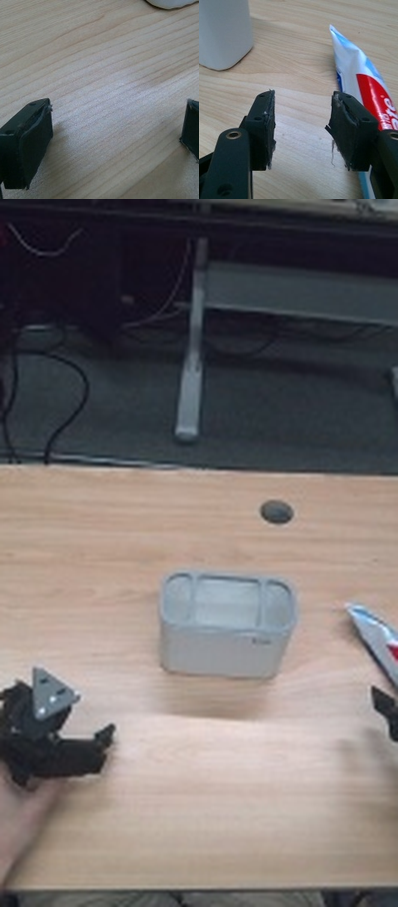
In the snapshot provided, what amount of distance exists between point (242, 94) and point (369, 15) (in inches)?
9.54

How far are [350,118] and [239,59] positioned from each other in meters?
0.170

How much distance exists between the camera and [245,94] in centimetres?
18.8

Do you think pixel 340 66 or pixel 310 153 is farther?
pixel 340 66

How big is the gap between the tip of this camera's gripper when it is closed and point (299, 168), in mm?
60

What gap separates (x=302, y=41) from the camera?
24.6 cm

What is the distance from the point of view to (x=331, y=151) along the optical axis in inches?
6.18

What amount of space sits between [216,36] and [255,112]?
0.126 metres

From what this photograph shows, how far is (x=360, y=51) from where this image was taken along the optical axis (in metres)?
0.173

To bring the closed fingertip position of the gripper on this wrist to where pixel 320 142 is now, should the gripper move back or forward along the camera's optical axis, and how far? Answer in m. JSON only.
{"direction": "forward", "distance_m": 0.048}

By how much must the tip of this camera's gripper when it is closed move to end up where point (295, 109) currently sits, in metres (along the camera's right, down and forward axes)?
(-0.005, 0.004, 0.067)

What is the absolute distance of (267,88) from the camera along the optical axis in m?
0.194

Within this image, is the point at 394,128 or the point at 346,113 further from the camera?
the point at 394,128

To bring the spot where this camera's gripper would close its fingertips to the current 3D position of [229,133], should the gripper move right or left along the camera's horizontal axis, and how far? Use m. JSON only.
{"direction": "left", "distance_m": 0.029}

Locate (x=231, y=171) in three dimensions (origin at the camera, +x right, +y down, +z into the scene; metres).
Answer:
(-0.020, 0.021, 0.052)

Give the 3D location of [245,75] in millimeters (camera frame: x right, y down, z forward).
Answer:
(-60, -27, 203)

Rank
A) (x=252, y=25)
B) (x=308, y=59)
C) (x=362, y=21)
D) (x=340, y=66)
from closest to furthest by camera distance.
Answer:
(x=340, y=66)
(x=308, y=59)
(x=252, y=25)
(x=362, y=21)

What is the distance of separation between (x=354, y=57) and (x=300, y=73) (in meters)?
0.062

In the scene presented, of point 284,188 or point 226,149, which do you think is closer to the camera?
point 226,149

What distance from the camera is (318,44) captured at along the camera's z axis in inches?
9.59

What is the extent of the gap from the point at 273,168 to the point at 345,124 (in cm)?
8.9

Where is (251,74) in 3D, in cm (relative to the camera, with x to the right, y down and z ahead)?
(-5.4, -2.8, 20.4)

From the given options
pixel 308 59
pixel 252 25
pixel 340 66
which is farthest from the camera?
pixel 252 25

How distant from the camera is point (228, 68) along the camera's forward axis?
0.203m

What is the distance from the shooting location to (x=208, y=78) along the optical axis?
0.649ft

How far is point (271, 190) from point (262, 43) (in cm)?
17.9

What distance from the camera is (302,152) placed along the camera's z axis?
0.508 ft
